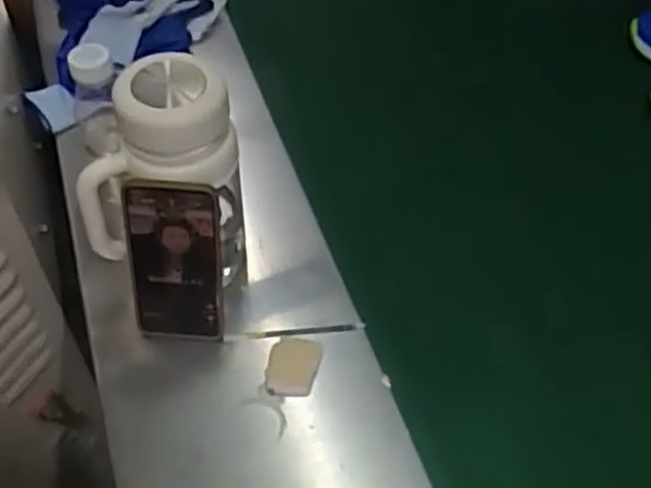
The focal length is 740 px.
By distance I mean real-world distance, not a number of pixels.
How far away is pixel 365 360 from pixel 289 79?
41.0 centimetres

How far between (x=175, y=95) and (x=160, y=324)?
213 mm

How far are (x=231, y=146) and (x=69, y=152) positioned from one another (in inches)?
12.44

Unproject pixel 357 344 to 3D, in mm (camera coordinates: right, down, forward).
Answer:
(29, 92, 679)

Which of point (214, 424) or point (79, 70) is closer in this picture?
point (214, 424)

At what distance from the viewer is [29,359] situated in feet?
2.690

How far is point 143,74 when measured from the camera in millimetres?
578

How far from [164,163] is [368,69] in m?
0.388

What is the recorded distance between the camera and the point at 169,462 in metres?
0.607

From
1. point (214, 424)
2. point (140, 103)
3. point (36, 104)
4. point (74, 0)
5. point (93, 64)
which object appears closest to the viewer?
point (140, 103)

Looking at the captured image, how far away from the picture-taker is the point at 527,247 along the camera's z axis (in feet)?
2.438

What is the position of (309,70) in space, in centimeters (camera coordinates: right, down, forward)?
(-2.0, -21.2, 91.1)

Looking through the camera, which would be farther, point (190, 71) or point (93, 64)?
point (93, 64)

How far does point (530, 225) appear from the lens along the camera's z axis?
0.727m

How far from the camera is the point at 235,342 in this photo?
68.2 centimetres

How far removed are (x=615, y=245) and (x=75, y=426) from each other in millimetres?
701

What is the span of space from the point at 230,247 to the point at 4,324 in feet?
0.830

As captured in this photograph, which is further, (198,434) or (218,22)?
(218,22)

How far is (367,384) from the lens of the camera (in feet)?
2.141

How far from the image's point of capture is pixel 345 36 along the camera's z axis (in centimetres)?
88.6

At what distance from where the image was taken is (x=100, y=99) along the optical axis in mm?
842

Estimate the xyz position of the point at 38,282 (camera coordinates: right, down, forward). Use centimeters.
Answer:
(-31.1, 4.1, 80.4)

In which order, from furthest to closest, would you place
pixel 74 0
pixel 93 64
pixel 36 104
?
pixel 74 0 → pixel 36 104 → pixel 93 64
